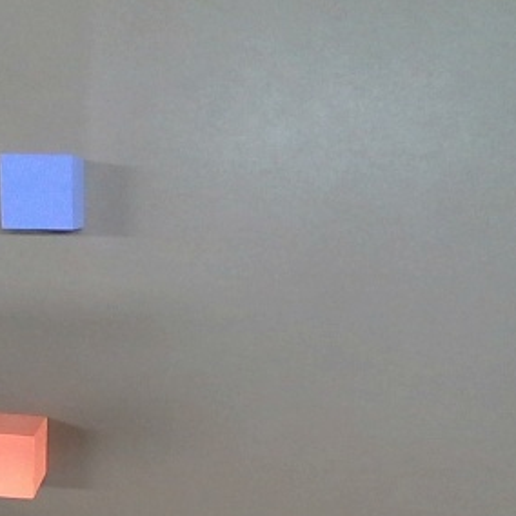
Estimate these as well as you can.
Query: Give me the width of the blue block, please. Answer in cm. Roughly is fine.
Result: About 7 centimeters
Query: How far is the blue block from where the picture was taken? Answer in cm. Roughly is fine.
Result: About 57 centimeters
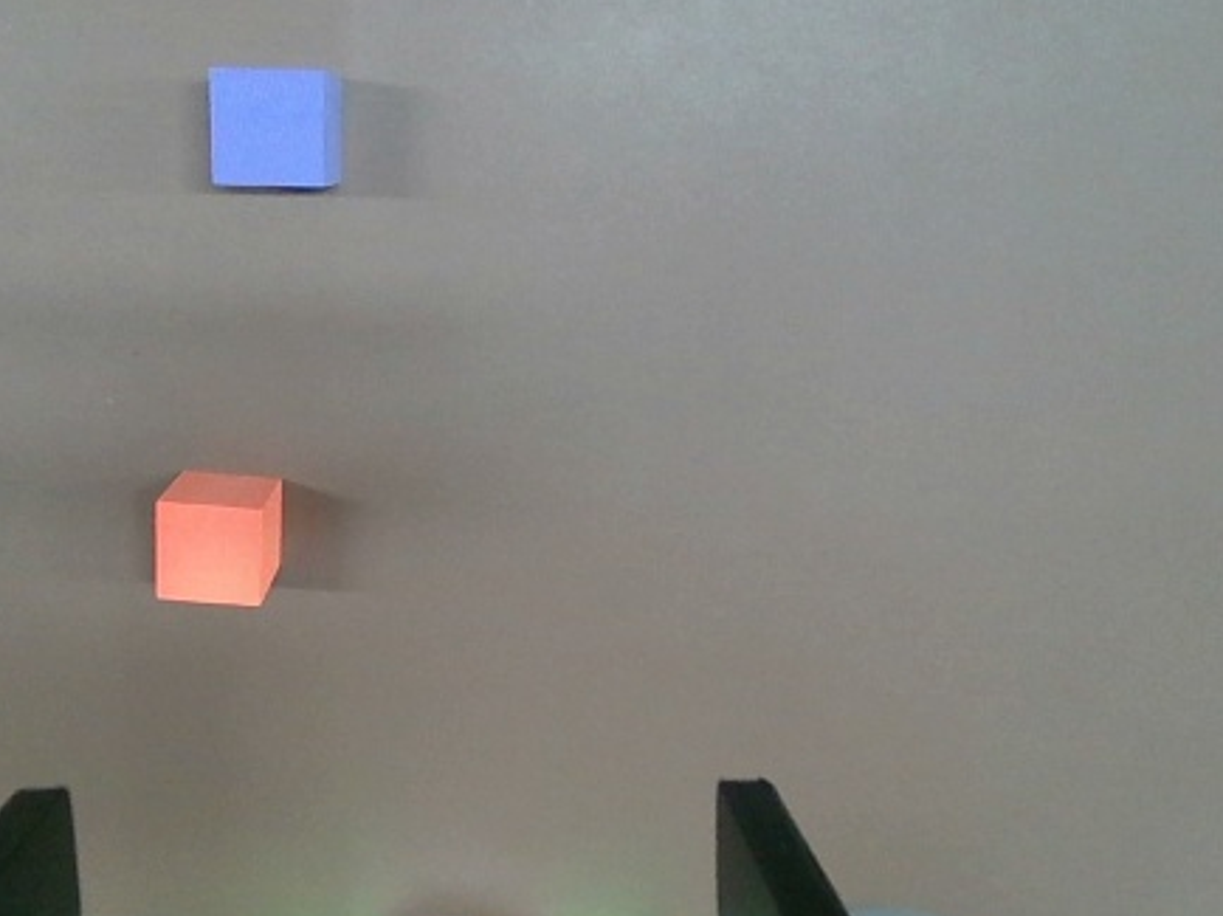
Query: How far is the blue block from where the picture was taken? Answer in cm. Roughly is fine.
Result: About 56 centimeters
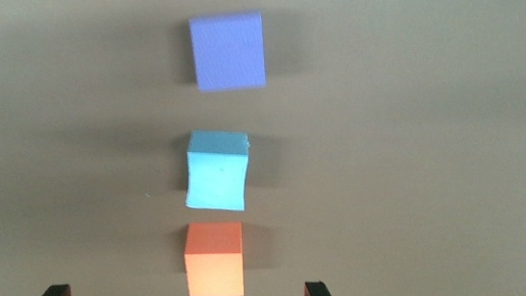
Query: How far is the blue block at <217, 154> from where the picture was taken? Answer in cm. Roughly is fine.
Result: About 40 centimeters
